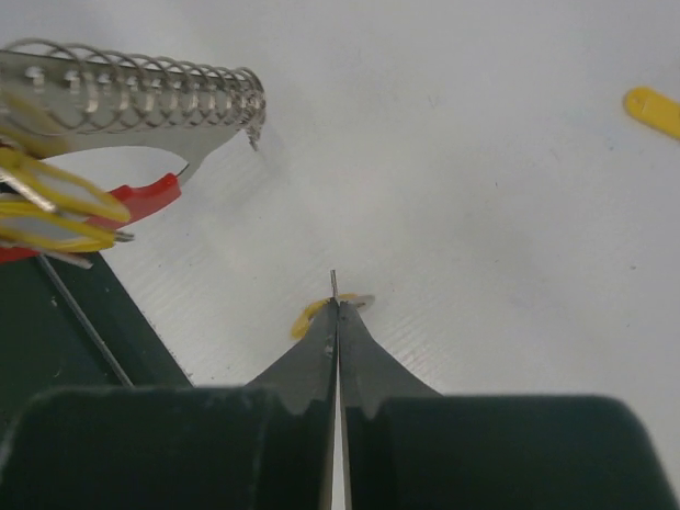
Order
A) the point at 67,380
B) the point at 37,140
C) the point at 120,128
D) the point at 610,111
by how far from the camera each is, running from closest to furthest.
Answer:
the point at 37,140, the point at 120,128, the point at 67,380, the point at 610,111

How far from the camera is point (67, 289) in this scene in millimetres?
263

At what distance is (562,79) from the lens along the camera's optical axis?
279mm

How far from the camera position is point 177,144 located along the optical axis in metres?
0.167

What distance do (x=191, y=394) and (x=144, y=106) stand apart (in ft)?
0.421

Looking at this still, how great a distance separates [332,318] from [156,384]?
17.9cm

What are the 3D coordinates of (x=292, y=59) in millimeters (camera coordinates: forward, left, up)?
(281, 31, 128)

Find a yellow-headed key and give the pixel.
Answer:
(309,315)

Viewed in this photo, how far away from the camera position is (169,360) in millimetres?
257

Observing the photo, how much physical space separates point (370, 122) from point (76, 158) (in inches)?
7.48

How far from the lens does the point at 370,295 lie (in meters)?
0.261

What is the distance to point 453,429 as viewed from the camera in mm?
31

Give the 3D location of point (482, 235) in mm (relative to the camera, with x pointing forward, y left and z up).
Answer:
(265, -88, 12)

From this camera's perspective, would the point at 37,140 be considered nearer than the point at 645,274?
Yes

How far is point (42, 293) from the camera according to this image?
0.260 metres

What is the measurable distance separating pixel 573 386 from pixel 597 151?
148 mm

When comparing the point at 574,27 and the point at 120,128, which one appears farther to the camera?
the point at 574,27

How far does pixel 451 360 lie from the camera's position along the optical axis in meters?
0.255
